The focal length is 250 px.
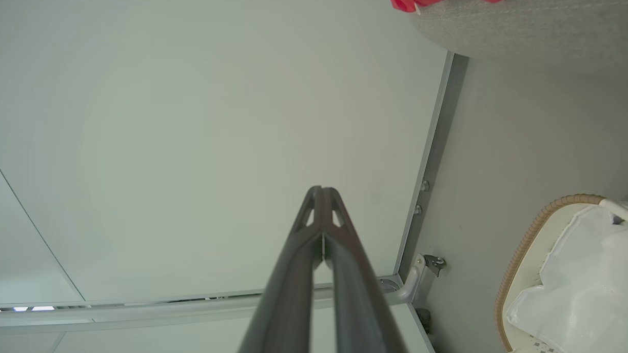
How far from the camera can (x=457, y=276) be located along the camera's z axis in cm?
70.7

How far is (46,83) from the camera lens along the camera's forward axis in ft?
1.926

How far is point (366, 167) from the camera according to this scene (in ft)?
2.535

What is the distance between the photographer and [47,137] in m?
0.634

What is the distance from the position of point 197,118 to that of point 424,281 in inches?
35.26

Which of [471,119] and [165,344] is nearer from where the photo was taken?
[471,119]

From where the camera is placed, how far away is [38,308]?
0.850 metres

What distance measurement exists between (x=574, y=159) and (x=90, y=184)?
3.598 feet

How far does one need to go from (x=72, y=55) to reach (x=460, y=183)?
1011 mm

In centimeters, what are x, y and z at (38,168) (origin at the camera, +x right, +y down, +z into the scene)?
(-74.5, -2.5, 66.2)

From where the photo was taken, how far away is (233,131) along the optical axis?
27.21 inches

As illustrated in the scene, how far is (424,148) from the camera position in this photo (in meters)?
0.758

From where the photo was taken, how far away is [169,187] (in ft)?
2.421

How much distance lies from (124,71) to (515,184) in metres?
0.910

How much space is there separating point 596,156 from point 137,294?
4.323 feet

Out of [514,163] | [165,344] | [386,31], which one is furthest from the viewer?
[165,344]

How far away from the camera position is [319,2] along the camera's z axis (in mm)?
577

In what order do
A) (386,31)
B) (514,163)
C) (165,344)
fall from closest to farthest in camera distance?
(514,163)
(386,31)
(165,344)

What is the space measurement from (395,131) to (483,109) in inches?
8.40

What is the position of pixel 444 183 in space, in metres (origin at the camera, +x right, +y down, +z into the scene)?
(0.397, 0.021, 0.769)

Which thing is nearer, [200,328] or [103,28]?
[103,28]

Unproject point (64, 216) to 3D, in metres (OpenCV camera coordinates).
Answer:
(-0.751, 0.118, 0.736)

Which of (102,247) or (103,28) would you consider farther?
(102,247)
